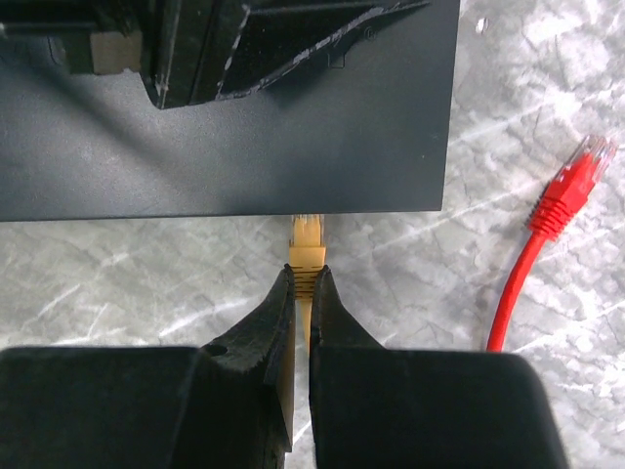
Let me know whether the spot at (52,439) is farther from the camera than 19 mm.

Yes

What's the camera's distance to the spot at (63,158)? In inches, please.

4.7 in

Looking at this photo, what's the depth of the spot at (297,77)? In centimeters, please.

11.8 cm

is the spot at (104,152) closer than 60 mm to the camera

No

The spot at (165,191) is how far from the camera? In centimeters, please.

12.5 cm

